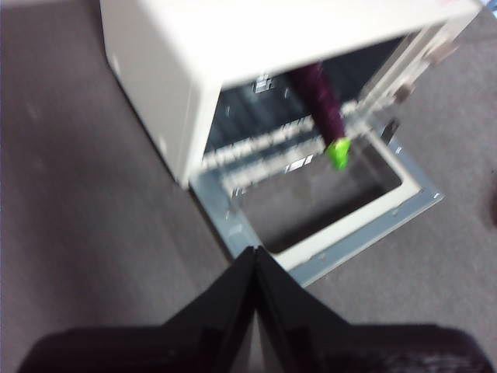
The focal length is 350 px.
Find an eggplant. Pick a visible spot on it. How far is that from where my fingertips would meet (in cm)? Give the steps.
Where the fingertips would meet: at (257, 271), depth ≈ 12.3 cm
Eggplant: at (325, 101), depth ≈ 39.2 cm
Ahead = object depth - fingertip depth = 39.2 - 12.3 = 26.9 cm
Right of the fingertips ≈ 7.8 cm
Down from the fingertips ≈ -12.5 cm
Distance = √(ahead² + right² + down²) = √(26.9² + 7.8² + (-12.5)²) = 30.7 cm
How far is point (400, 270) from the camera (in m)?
0.46
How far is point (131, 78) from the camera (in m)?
0.39
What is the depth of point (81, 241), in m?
0.37
